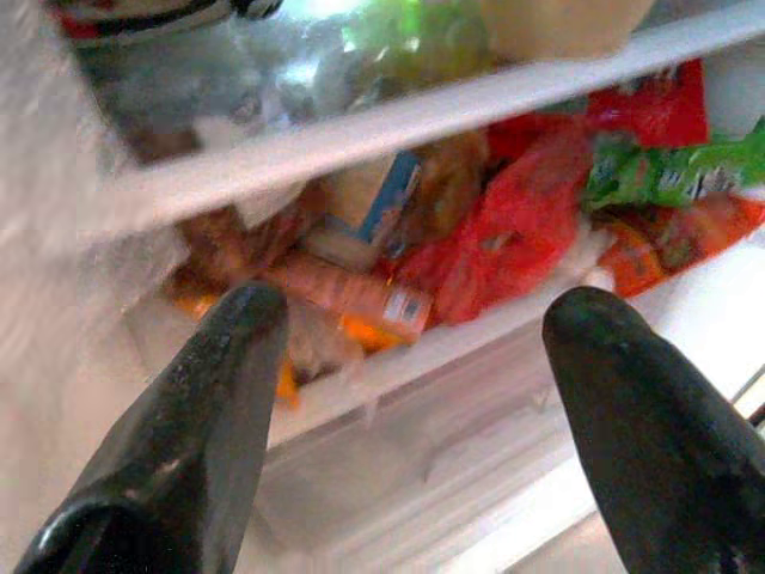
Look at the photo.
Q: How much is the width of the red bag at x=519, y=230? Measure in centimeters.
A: 8.5 centimeters
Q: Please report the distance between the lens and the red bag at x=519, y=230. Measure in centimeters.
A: 38.6 centimeters
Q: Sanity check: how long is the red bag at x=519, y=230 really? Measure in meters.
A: 0.170 meters
